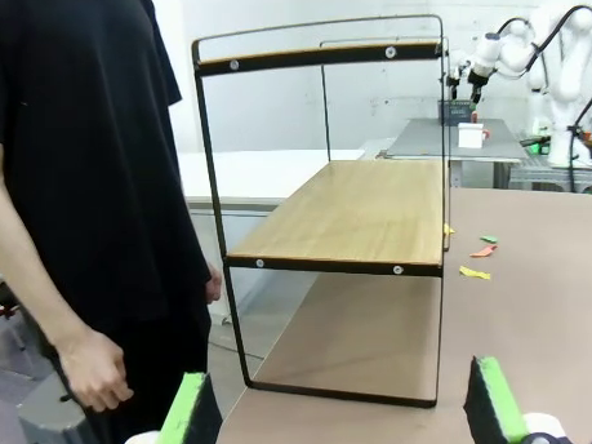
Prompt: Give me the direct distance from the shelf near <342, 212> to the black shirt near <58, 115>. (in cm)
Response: I get 38.9 centimetres.

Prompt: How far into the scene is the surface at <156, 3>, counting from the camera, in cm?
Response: I'd say 186.3 centimetres.

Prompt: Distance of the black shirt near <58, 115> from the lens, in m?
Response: Looks like 0.551 metres.

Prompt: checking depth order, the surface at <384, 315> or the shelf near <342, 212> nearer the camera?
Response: That would be the shelf near <342, 212>.

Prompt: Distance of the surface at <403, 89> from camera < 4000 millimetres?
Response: Yes.

